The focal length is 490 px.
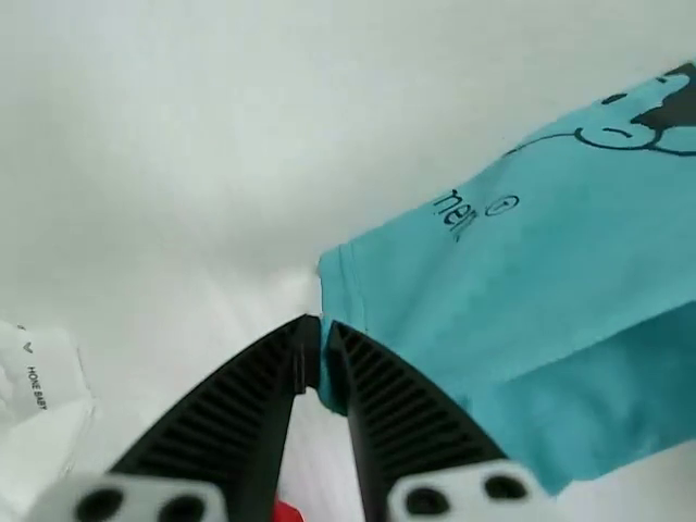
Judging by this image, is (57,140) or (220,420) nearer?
(220,420)

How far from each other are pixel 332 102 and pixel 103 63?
0.124m

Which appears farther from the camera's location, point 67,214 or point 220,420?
point 67,214

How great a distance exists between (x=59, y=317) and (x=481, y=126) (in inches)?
9.89

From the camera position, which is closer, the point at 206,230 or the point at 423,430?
the point at 423,430

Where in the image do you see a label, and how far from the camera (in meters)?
(33, 380), 0.288 meters

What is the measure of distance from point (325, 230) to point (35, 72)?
0.179m

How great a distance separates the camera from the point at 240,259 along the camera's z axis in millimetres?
261

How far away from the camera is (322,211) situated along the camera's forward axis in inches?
9.91

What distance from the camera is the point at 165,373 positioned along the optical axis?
0.276 meters

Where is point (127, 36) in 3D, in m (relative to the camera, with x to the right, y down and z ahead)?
(-0.114, -0.117, 0.255)

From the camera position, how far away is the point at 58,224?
10.75 inches

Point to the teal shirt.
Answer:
(522, 293)

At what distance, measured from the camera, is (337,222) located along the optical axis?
251mm

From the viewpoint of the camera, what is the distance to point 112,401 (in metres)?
0.281

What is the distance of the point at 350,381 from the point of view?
0.106m

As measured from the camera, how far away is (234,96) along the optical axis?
251 mm

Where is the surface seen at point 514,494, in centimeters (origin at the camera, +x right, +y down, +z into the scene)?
(2.6, 3.6, 7.6)

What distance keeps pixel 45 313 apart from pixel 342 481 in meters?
0.192
